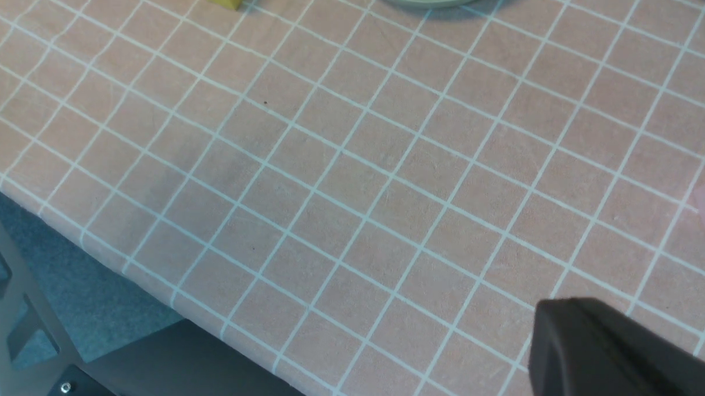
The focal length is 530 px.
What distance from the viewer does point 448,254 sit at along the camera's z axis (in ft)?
1.210

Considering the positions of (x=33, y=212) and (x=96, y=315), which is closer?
(x=33, y=212)

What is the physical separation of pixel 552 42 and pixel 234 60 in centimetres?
25.2

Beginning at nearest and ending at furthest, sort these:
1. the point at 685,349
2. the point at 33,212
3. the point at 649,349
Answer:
the point at 649,349 → the point at 685,349 → the point at 33,212

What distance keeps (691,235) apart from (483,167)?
14.4 cm

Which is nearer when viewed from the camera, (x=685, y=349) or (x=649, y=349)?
(x=649, y=349)

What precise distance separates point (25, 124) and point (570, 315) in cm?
45.9

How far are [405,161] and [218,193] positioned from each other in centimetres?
14.3

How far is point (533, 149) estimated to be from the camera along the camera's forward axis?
0.386m

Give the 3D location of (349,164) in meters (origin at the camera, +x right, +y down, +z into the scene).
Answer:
(-0.002, -0.025, 0.396)

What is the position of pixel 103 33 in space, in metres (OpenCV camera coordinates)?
(-0.212, -0.140, 0.452)

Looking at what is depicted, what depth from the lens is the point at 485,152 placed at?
1.276ft

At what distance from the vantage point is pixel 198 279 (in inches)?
15.00

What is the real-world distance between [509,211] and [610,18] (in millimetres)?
179

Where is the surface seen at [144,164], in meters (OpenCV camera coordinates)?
(-0.162, -0.026, 0.412)

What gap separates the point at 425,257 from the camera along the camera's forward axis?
370 mm

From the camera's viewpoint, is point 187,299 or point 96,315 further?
point 96,315

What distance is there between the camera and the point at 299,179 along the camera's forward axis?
15.61 inches

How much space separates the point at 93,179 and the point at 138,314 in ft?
2.634

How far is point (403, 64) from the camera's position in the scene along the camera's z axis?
41.7cm

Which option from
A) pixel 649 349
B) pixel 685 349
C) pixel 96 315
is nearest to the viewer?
pixel 649 349

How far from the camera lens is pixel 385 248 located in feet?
1.229

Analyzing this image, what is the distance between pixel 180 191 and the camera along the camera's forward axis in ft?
1.320
